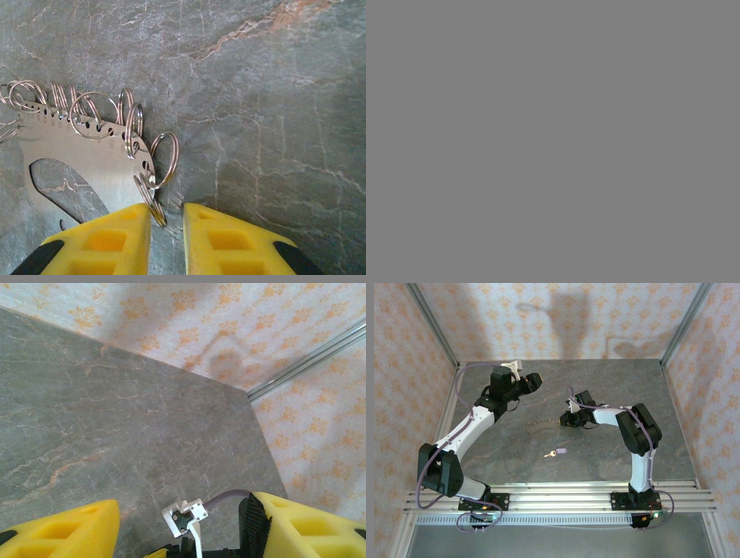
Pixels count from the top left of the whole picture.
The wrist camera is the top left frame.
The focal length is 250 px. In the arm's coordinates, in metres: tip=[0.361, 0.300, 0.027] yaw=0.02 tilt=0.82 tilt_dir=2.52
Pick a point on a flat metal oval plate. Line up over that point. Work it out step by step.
Flat metal oval plate: at (83, 162)
Spot straight below the gripper: (178, 209)
Offset right in the picture ≈ -0.067 m
Offset up in the picture ≈ 0.012 m
Picture right, in the arm's axes = (cos(yaw), sin(yaw)) = (cos(0.02), sin(0.02)) = (1.000, 0.020)
Picture up, in the arm's axes = (-sin(yaw), cos(yaw)) = (-0.020, 1.000)
Move = offset right × picture right + offset up × picture up = -0.067 × (1.000, 0.020) + 0.012 × (-0.020, 1.000) = (-0.067, 0.011) m
Goal = tip + move = (0.361, 0.300) + (-0.067, 0.011) = (0.294, 0.311) m
Length of the move = √((-0.067)² + 0.011²) = 0.068 m
Lined up before the move (within 0.02 m)? 0.068 ≥ 0.02, so no
